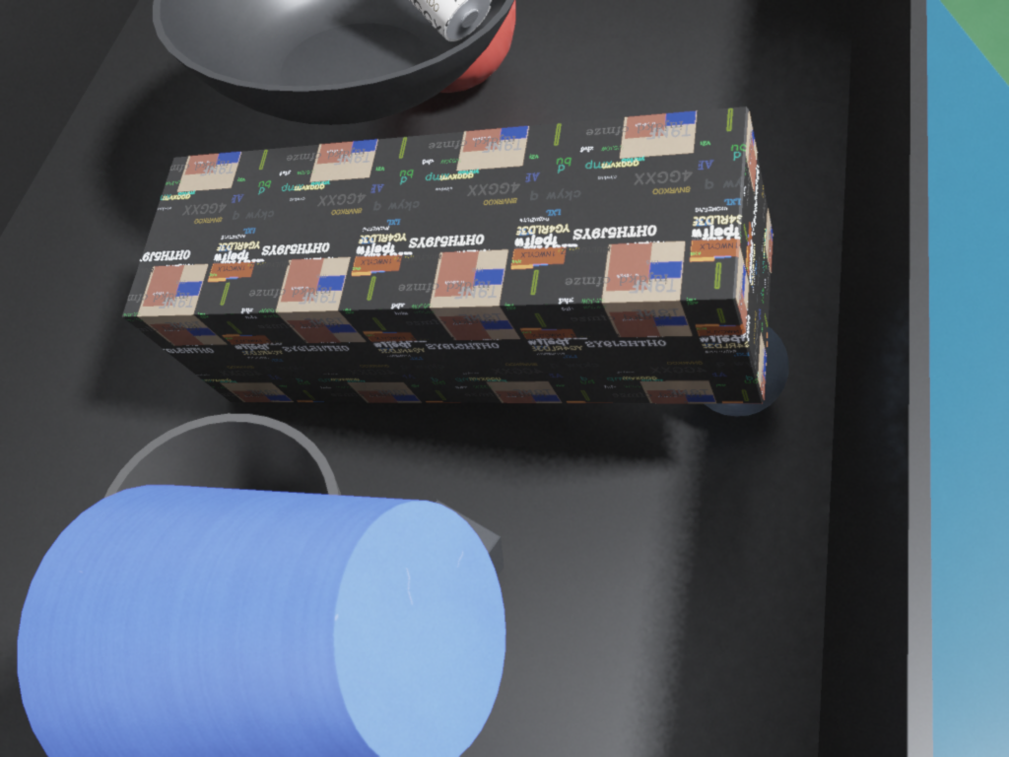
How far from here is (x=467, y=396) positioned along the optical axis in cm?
41.9

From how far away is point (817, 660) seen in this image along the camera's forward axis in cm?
39.0

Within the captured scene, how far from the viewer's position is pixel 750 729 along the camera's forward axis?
378mm

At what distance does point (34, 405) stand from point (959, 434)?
0.38 meters

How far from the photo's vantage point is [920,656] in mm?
271

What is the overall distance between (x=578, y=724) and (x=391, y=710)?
0.572 feet

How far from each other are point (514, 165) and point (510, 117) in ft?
0.61

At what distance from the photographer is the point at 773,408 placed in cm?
44.8

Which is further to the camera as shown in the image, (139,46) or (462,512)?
(139,46)

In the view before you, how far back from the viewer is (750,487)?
1.406 ft

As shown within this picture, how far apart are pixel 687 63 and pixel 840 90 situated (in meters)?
0.08

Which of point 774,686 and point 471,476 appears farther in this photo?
point 471,476

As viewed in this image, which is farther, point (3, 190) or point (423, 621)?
point (3, 190)

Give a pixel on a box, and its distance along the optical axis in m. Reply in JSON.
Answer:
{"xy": [471, 266], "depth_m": 0.358}

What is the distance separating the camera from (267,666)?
0.721 ft

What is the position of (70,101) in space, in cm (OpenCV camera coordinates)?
(-22.3, -14.2, 56.0)

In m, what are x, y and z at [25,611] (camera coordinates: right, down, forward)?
(-0.113, 0.055, 0.257)

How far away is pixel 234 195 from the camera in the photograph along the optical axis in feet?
1.34
